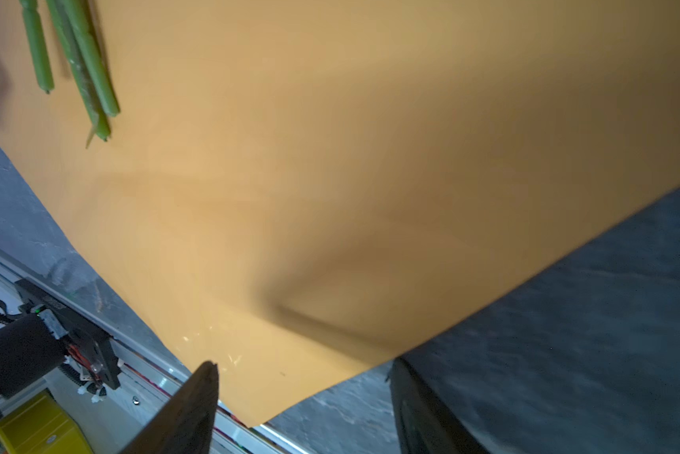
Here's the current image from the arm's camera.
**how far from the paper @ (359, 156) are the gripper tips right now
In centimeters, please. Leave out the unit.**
7.3

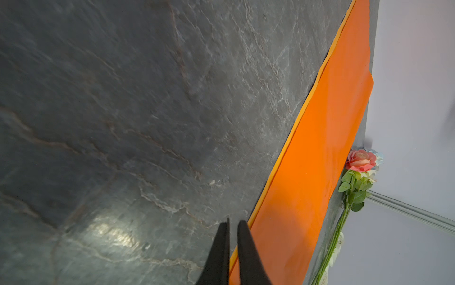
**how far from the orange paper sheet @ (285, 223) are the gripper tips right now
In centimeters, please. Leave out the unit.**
20.1

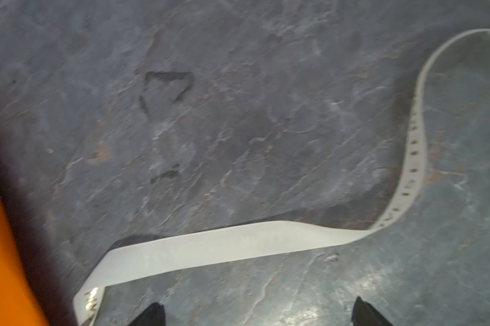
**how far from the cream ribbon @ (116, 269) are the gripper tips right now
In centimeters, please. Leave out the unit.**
14.3

